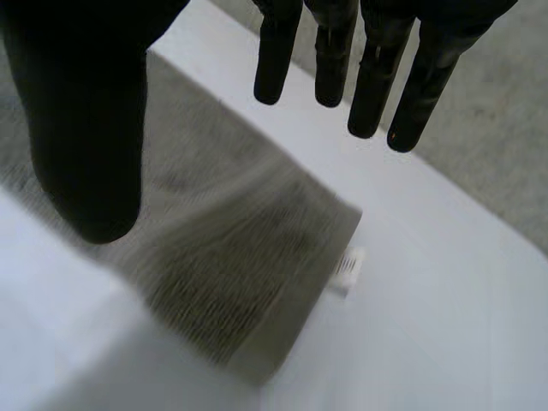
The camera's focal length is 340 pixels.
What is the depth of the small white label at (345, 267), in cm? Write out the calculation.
True span ~ 2.7 cm
Endpoints: (338, 263), (359, 274)
Apparent span = sqrt((359 - 338)**2 + (274 - 263)**2) = 24 px
Depth = focal length * true span / apparent span = 340 * 2.7 / 24 = 38.3 cm
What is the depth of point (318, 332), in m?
0.317
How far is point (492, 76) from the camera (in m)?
0.472
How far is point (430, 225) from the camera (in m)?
0.468
